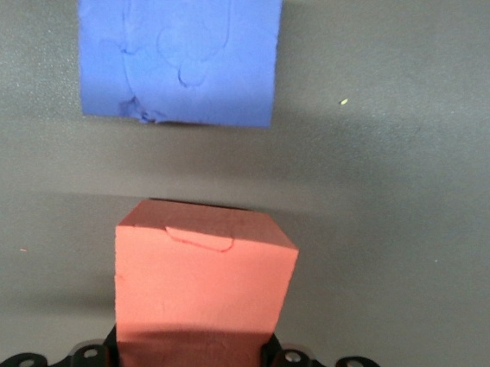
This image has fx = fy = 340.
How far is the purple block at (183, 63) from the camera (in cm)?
10.4
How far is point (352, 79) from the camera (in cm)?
16.4
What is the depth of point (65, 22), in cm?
14.9
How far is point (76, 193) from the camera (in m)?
0.17
